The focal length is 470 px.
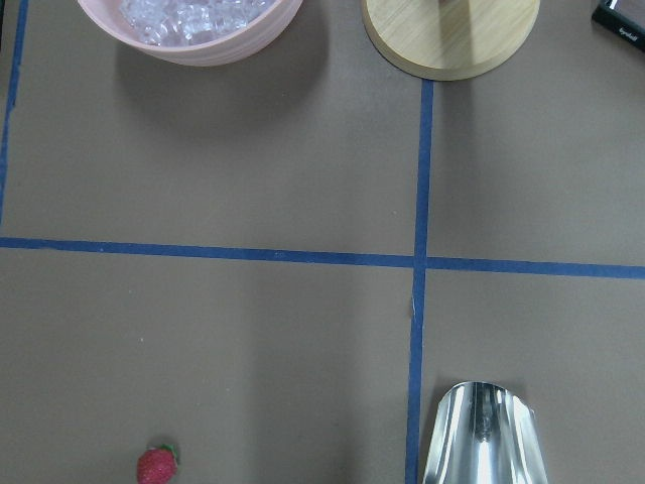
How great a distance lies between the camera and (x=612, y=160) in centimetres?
37.7

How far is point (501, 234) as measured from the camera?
1.259 ft

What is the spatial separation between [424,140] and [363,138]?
5.3 centimetres

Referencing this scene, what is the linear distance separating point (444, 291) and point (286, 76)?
0.771 ft

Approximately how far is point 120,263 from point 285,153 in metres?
0.181

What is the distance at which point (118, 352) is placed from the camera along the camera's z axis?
1.370 ft

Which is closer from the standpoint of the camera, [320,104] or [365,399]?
[365,399]

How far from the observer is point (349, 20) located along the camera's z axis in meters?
0.416

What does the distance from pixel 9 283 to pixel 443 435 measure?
0.412 meters

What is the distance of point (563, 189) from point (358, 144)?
17.3 cm

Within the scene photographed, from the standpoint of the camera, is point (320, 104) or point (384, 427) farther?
point (320, 104)

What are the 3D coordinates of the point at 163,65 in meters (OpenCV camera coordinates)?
(-0.150, -0.164, 0.436)

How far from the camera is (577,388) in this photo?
366 mm

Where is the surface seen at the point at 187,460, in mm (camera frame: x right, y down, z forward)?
(-117, 189, 401)

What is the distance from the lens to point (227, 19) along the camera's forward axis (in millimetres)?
386

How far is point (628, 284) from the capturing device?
1.207 feet

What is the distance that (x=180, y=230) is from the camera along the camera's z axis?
1.378 ft

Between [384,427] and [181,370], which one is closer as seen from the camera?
[384,427]

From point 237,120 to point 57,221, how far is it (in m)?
0.194

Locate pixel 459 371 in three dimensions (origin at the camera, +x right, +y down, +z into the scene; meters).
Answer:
(0.110, 0.107, 0.379)

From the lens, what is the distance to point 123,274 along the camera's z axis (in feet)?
1.389
